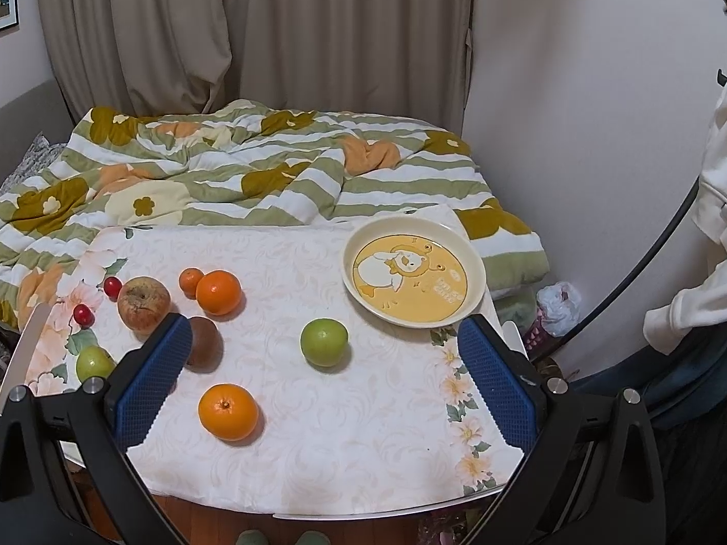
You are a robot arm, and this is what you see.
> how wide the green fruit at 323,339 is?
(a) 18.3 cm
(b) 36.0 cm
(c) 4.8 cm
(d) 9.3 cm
c
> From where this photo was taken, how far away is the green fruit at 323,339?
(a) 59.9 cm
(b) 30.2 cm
b
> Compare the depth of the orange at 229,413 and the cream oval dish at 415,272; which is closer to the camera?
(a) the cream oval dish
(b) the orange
b
